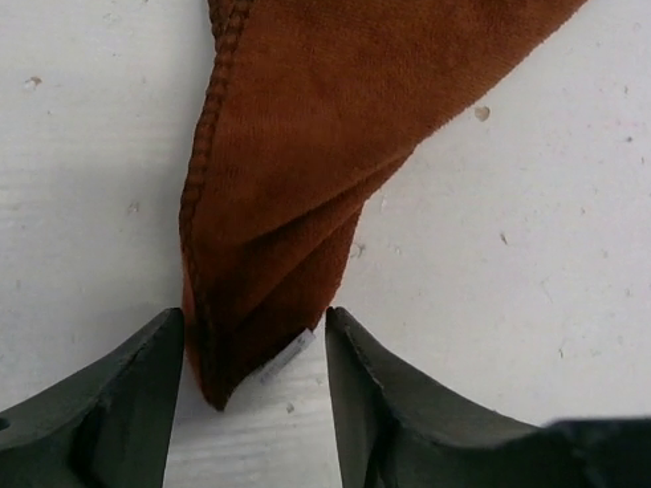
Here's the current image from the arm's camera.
**Question:** Check the distance from my fingertips to the brown towel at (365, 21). (in centimetres) Return JSON.
**Answer:** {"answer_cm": 8.9}

